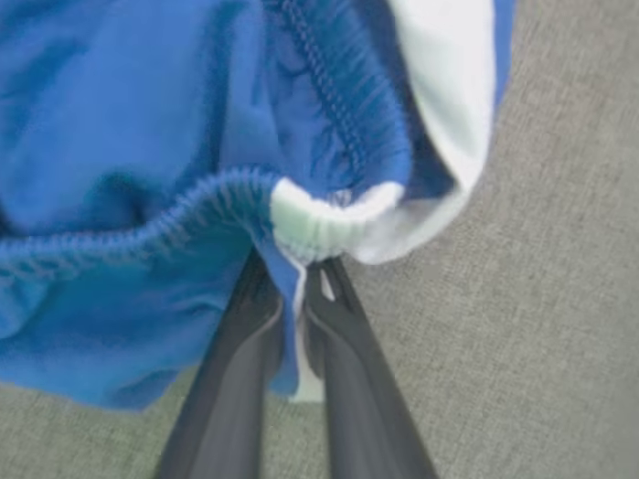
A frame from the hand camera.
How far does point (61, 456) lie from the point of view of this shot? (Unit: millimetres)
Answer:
115 millimetres or so.
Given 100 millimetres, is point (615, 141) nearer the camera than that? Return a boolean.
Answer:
false
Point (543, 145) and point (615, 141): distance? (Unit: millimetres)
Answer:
~28 millimetres
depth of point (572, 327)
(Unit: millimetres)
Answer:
It's 151 millimetres away.
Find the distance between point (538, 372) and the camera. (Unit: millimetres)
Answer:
Close to 148 millimetres.
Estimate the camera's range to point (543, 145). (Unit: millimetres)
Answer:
I'd say 143 millimetres.
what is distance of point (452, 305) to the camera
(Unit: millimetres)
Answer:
Close to 139 millimetres.
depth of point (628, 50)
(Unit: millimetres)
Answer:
I'd say 149 millimetres.
